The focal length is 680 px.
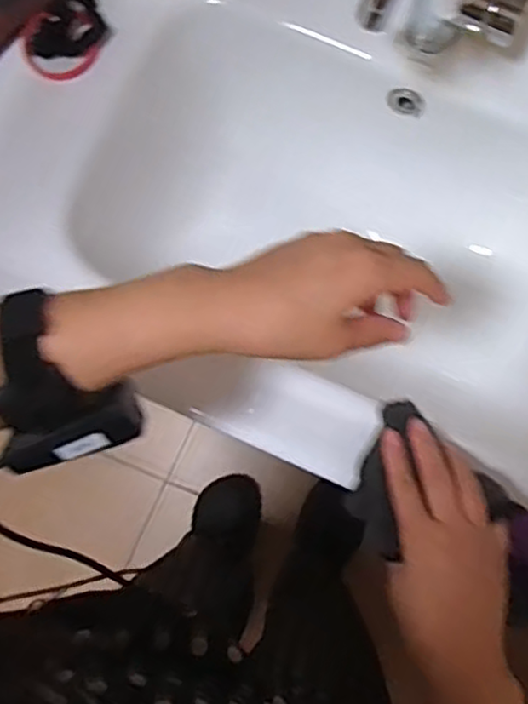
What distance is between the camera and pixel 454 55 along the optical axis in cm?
58.3

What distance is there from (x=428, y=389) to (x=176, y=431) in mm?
696

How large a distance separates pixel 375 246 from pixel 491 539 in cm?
23.1

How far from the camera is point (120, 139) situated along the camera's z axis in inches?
23.97

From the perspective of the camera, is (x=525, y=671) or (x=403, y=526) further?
(x=525, y=671)

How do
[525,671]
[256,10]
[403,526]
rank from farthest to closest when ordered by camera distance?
[525,671] > [256,10] > [403,526]

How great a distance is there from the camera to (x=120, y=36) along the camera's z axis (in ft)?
1.977

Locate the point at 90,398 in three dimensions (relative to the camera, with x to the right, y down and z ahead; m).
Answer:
(-0.087, 0.020, 0.371)

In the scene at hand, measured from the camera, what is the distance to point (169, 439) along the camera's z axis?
1.354 metres

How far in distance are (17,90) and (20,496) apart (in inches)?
32.61

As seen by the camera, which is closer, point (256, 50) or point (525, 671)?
point (256, 50)

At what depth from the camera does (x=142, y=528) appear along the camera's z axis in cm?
135.2

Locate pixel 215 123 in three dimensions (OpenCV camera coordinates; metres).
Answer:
(-0.045, -0.223, 0.631)

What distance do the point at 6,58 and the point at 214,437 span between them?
0.865 meters

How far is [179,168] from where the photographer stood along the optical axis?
64.4cm

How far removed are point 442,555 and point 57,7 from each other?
22.22 inches

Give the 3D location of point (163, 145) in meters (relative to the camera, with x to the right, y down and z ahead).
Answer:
(-0.093, -0.199, 0.629)

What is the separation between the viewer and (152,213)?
0.653 meters

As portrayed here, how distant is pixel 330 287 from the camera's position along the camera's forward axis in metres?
0.352

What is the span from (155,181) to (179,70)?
4.21 inches

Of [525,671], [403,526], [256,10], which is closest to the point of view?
[403,526]

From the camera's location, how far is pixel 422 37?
1.871 ft
